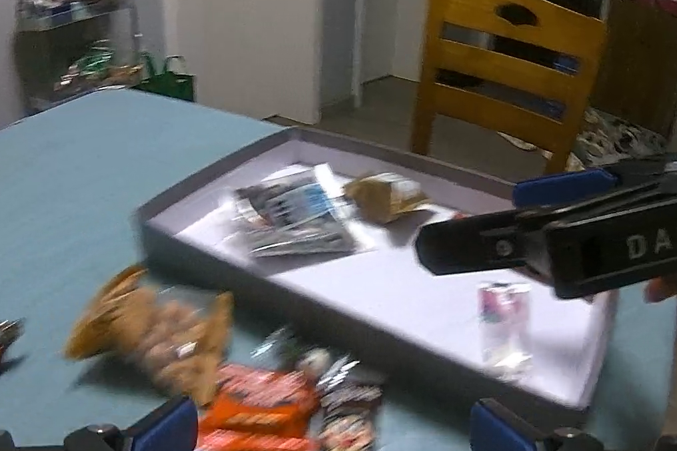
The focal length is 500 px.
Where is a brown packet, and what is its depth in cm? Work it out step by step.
Pixel: (387, 194)
Opposite edges: (374, 174), (397, 218)
Size in the image = sqrt((397 - 374)**2 + (218 - 174)**2) = 50 px
Physical size ~ 4.0 cm
Distance = focal length * physical size / size in the image = 500 * 4.0 / 50 = 40.0 cm
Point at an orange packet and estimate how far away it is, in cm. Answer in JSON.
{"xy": [254, 414], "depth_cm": 22.1}
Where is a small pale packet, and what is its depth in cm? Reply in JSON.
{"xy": [504, 320], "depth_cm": 31.4}
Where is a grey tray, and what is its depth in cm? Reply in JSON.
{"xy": [214, 170], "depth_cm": 39.9}
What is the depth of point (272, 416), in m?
0.22
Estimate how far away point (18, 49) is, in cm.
122.6
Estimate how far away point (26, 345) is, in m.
0.29
